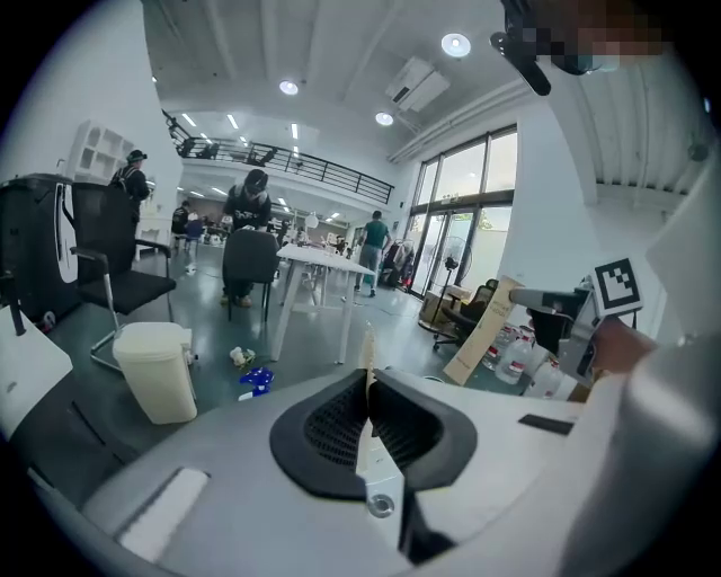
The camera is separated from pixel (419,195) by 16 ft.
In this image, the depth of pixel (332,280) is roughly 13 ft.
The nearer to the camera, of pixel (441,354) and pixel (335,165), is pixel (441,354).
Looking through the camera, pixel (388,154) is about 17 ft away.
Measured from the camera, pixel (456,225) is 11 ft away.
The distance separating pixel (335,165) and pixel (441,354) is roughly 20 ft.
